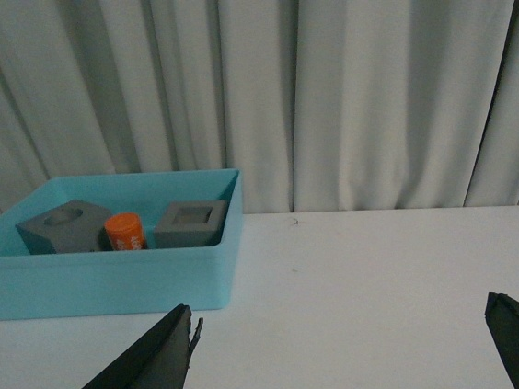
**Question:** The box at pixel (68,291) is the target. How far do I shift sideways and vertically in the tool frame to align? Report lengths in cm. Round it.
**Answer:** left by 29, down by 22

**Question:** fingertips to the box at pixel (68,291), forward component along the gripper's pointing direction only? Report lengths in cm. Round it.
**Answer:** 27

